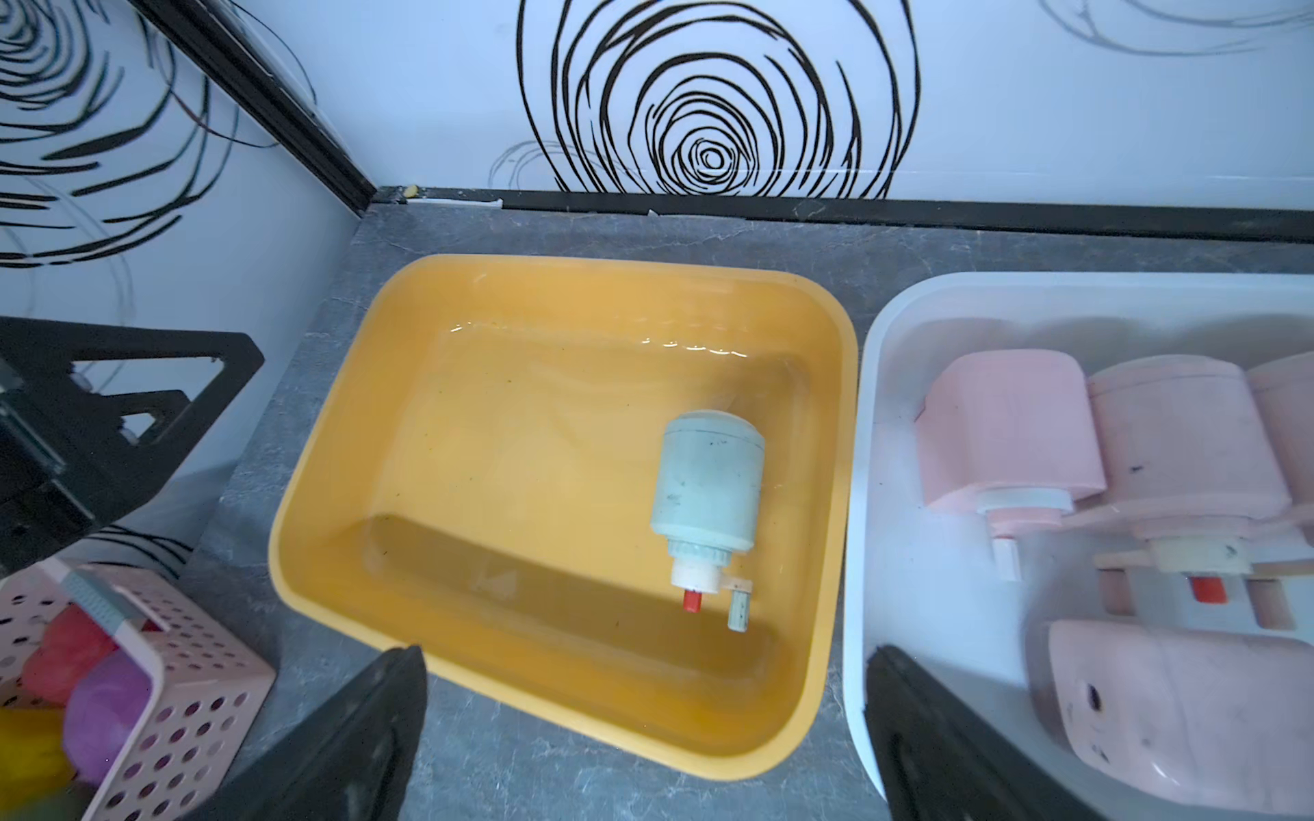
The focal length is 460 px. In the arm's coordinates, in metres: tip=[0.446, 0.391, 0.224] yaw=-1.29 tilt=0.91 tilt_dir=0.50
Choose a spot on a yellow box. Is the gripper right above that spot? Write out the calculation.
Yellow box: at (462, 537)
Spot straight below the gripper: (738, 642)
Error right in the picture: about -0.200 m
Error up in the picture: about 0.065 m
Picture right, in the arm's axes = (cos(yaw), sin(yaw)) = (cos(-1.29), sin(-1.29)) = (0.277, -0.961)
Picture up, in the arm's axes = (-sin(yaw), cos(yaw)) = (0.961, 0.277)
Move = error right * picture right + error up * picture up = -0.200 * (0.277, -0.961) + 0.065 * (0.961, 0.277) = (0.007, 0.210) m
Target = tip + move = (0.446, 0.391) + (0.007, 0.210) = (0.453, 0.601) m
Length of the move = sqrt(0.007^2 + 0.210^2) = 0.210 m
Lined up (within 0.02 m)? 0.210 >= 0.02, so no
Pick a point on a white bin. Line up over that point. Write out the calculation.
White bin: at (928, 600)
Spot straight below the gripper: (738, 642)
Error right in the picture: about 0.107 m
Error up in the picture: about 0.021 m
Picture right, in the arm's axes = (cos(yaw), sin(yaw)) = (cos(-1.29), sin(-1.29)) = (0.277, -0.961)
Picture up, in the arm's axes = (-sin(yaw), cos(yaw)) = (0.961, 0.277)
Move = error right * picture right + error up * picture up = 0.107 * (0.277, -0.961) + 0.021 * (0.961, 0.277) = (0.050, -0.097) m
Target = tip + move = (0.446, 0.391) + (0.050, -0.097) = (0.496, 0.294) m
Length of the move = sqrt(0.050^2 + (-0.097)^2) = 0.109 m
Lined up to begin with (within 0.02 m)? 0.109 >= 0.02, so no
